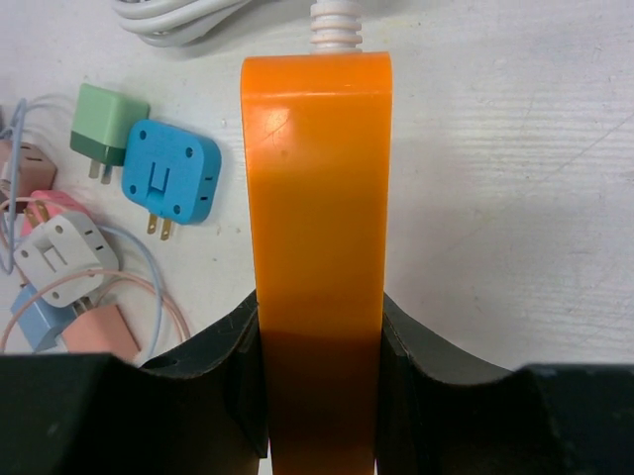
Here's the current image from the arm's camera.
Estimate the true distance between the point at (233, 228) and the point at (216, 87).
8.6 centimeters

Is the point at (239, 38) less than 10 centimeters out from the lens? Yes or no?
no

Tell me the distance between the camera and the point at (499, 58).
17.2 centimeters

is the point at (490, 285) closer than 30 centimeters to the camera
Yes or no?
yes

